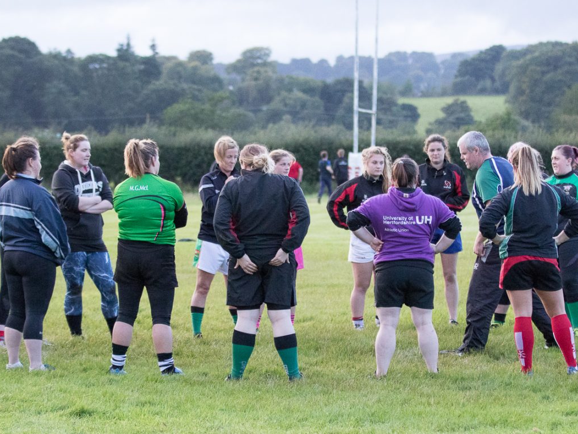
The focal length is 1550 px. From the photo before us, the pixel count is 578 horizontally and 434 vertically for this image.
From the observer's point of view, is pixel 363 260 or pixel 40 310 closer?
pixel 40 310

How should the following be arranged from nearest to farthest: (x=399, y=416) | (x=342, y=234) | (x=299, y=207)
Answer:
1. (x=399, y=416)
2. (x=299, y=207)
3. (x=342, y=234)

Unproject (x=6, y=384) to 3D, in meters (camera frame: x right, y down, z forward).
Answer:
(-2.08, 1.24, 11.43)

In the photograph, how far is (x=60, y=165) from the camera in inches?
563

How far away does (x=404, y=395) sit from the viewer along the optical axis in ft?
35.7

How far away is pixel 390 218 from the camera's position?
39.3ft

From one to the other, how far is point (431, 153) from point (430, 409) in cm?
636

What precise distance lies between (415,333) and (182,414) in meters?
6.21

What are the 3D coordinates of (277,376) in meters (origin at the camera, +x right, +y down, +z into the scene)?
(-0.09, 1.28, 12.43)

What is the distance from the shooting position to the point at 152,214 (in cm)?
1209

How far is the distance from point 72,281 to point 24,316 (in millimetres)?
1990

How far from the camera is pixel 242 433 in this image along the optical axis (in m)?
9.22

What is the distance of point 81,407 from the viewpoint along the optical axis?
10275mm

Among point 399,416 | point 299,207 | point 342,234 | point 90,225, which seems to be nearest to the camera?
point 399,416

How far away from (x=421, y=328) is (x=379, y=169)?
356 centimetres

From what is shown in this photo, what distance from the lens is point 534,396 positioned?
10.9 m

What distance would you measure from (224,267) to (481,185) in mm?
3366

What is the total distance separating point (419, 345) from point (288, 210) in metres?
1.95

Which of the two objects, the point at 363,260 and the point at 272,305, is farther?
the point at 363,260

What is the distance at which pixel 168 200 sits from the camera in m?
12.3

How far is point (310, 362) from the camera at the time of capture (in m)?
13.5

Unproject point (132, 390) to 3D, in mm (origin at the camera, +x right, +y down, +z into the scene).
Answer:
(-1157, 1276, 11446)

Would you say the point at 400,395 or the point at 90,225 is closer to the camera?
the point at 400,395
